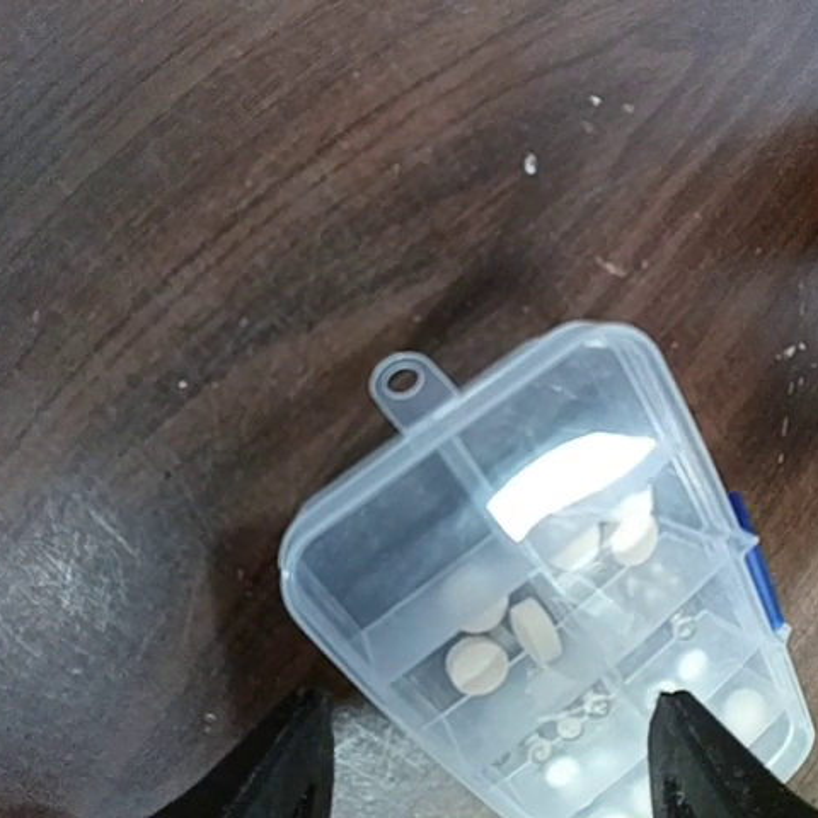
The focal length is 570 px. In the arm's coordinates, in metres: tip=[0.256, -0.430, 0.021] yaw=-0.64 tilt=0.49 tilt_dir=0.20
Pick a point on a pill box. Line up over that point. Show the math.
Pill box: pixel (541, 563)
Spot straight below the gripper: (479, 704)
Offset right in the image: about 0.011 m
Offset up in the image: about 0.027 m
Image right, in the arm's axes = (cos(yaw), sin(yaw)) = (cos(-0.64), sin(-0.64)) = (0.802, -0.597)
Image up, in the arm's axes = (-sin(yaw), cos(yaw)) = (0.597, 0.802)
Move = offset right * image right + offset up * image up = 0.011 * (0.802, -0.597) + 0.027 * (0.597, 0.802) = (0.025, 0.015) m
Goal = tip + move = (0.256, -0.430) + (0.025, 0.015) = (0.281, -0.415) m
Length of the move = sqrt(0.025^2 + 0.015^2) = 0.029 m
Lined up to begin with (within 0.02 m)? 0.029 >= 0.02, so no
